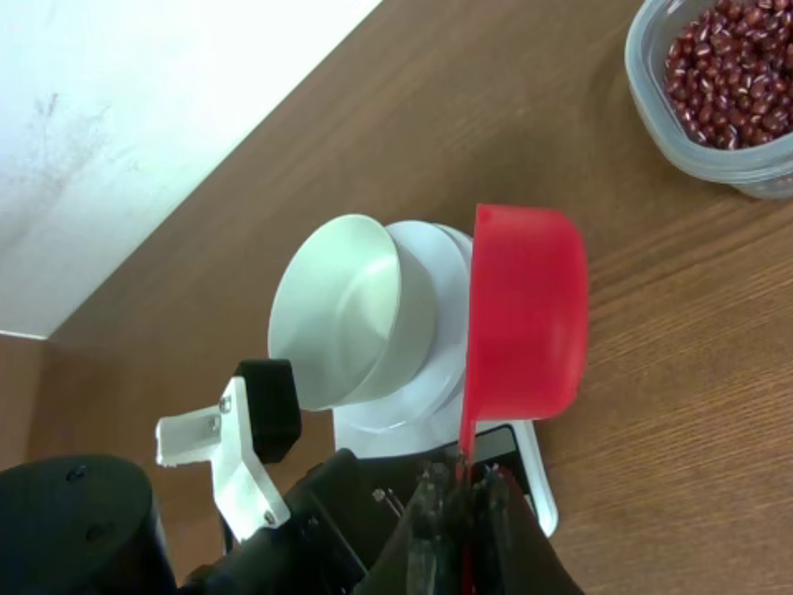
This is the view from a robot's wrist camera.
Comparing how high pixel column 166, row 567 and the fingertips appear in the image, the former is lower.
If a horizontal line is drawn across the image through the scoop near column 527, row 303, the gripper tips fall below it.
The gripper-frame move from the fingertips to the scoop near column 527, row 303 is 0.9 cm to the right, 2.9 cm up and 1.7 cm forward.
